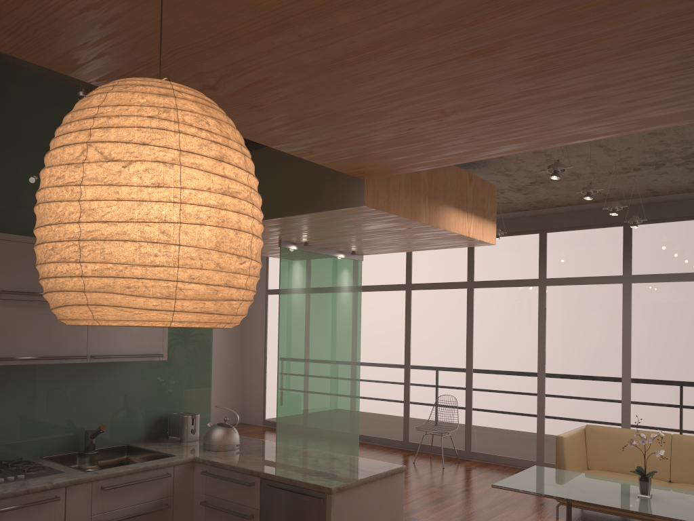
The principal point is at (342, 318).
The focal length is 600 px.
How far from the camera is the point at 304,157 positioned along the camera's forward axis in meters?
3.58

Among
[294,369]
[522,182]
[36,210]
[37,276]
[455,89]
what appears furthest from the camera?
[522,182]

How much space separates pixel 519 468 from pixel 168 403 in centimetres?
504

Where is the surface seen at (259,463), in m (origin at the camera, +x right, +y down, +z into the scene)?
(-0.53, 0.93, 3.85)

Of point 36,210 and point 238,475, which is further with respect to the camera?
point 238,475

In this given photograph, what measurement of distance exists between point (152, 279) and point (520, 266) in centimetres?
752

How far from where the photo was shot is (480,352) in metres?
8.28

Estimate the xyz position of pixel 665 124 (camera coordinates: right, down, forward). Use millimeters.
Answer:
(1571, -943, 2907)

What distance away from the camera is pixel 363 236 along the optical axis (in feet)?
17.8

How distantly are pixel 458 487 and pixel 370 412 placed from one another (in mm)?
2760

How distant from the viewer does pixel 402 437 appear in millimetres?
9028

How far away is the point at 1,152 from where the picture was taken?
12.2ft

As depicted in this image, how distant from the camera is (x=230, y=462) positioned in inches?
152

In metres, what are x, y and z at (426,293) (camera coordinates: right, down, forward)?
(1.24, -0.37, 8.84)

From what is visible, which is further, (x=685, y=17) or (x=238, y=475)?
(x=238, y=475)

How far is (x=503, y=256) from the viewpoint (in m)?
8.11

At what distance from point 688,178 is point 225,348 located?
25.4 feet

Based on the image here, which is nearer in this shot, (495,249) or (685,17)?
(685,17)

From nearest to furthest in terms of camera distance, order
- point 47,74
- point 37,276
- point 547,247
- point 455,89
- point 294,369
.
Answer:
point 455,89, point 37,276, point 47,74, point 294,369, point 547,247

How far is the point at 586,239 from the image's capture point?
7439mm

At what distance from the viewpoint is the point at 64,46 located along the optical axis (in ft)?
7.27

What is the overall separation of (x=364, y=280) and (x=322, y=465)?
19.5ft

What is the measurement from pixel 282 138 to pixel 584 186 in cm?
450
